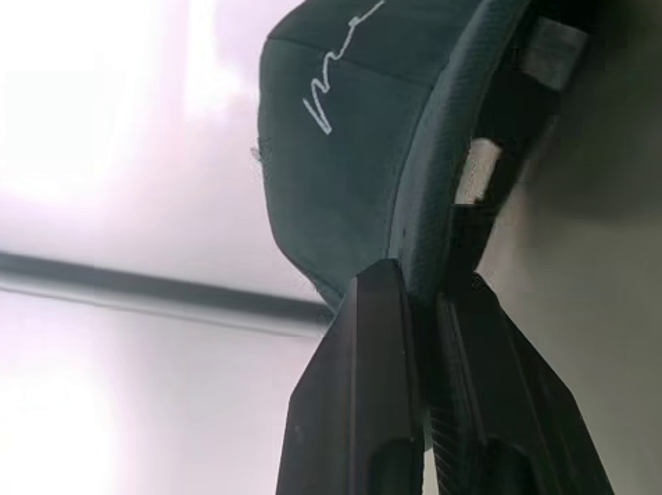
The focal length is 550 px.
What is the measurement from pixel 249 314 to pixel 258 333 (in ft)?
0.116

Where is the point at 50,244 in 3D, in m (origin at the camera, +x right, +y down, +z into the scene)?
(-0.429, -0.005, 0.857)

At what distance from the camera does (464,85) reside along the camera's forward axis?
0.084 m

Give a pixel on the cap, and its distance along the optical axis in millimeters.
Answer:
(361, 101), 175 millimeters

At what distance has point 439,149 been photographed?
0.083 m

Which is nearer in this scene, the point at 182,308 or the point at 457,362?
the point at 457,362

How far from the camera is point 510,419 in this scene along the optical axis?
64 millimetres

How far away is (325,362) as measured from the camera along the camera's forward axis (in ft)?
0.235

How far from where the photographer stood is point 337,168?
0.189 meters

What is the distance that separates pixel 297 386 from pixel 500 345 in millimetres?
27

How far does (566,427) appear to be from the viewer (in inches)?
2.55

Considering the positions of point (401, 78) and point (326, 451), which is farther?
point (401, 78)

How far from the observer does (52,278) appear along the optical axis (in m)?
0.830

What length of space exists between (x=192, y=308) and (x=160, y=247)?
0.106 meters

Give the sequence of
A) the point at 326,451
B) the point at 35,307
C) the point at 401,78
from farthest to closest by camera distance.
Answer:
the point at 35,307 → the point at 401,78 → the point at 326,451

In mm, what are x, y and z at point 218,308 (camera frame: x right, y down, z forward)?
(-174, 95, 867)

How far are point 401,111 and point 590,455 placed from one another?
11.6cm

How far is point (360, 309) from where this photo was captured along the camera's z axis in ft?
0.252
